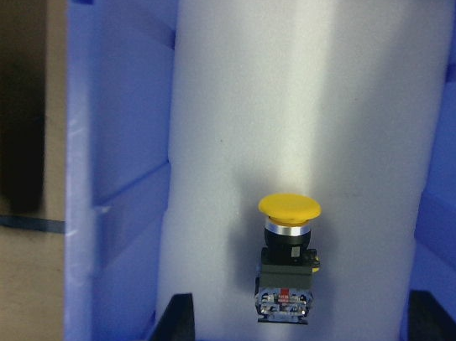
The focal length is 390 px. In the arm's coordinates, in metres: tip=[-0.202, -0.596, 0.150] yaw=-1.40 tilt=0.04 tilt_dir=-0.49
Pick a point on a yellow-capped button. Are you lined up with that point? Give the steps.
Yellow-capped button: at (288, 209)
Spot straight below the gripper: (287, 247)
Error right in the picture ≈ 0.001 m
Error up in the picture ≈ 0.023 m
Picture right, in the arm's axes = (cos(yaw), sin(yaw)) = (cos(-1.40), sin(-1.40)) = (0.170, -0.985)
Picture up, in the arm's axes = (-sin(yaw), cos(yaw)) = (0.985, 0.170)
Move = error right × picture right + error up × picture up = 0.001 × (0.170, -0.985) + 0.023 × (0.985, 0.170) = (0.023, 0.003) m
Target = tip + move = (-0.202, -0.596) + (0.023, 0.003) = (-0.179, -0.593) m
Length of the move = √(0.023² + 0.003²) = 0.023 m
Lined up (within 0.02 m)? 0.023 ≥ 0.02, so no
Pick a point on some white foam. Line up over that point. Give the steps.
White foam: at (311, 64)
Spot straight below the gripper: (287, 247)
Error right in the picture ≈ 0.019 m
Error up in the picture ≈ 0.114 m
Picture right, in the arm's axes = (cos(yaw), sin(yaw)) = (cos(-1.40), sin(-1.40)) = (0.170, -0.985)
Picture up, in the arm's axes = (-sin(yaw), cos(yaw)) = (0.985, 0.170)
Move = error right × picture right + error up × picture up = 0.019 × (0.170, -0.985) + 0.114 × (0.985, 0.170) = (0.116, 0.001) m
Target = tip + move = (-0.202, -0.596) + (0.116, 0.001) = (-0.086, -0.595) m
Length of the move = √(0.116² + 0.001²) = 0.116 m
Lined up to begin with (within 0.02 m)? 0.116 ≥ 0.02, so no
